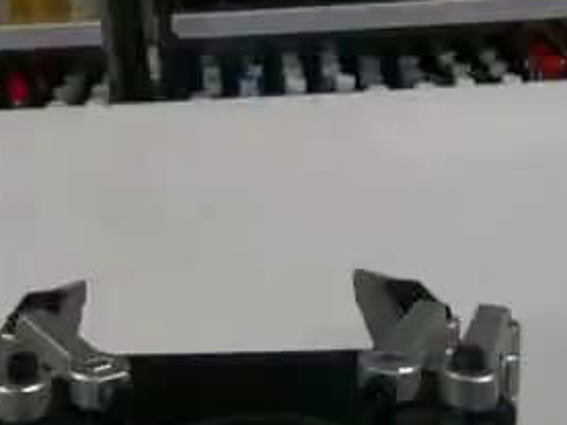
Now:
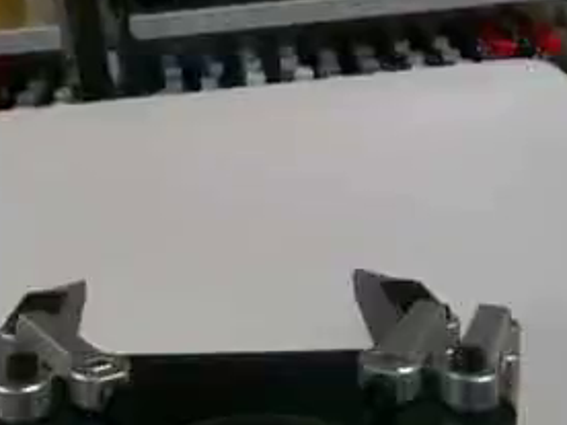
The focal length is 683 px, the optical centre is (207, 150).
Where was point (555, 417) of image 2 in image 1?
out of view
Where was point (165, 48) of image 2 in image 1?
[205, 48]
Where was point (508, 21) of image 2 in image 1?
[557, 36]
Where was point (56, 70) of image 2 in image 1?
[95, 66]
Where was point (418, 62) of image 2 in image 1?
[463, 74]
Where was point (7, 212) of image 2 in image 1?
[46, 213]
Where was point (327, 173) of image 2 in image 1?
[377, 191]
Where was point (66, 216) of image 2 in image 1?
[106, 221]
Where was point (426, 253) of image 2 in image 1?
[482, 283]
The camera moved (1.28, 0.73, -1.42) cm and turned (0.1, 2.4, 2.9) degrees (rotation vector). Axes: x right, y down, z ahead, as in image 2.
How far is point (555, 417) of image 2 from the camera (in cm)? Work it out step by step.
Same point in image 1: out of view, so can't triangulate
Depth ≈ 29.1 cm
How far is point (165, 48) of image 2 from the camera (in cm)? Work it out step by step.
Same point in image 1: (205, 48)
Lens distortion: small
Without the rotation = (205, 48) rotated by (-0.1, -2.4, -2.9) degrees = (171, 50)
Disparity in x = 171 - 165 = 6 px, too small to triangulate
Depth ≈ 124.0 cm
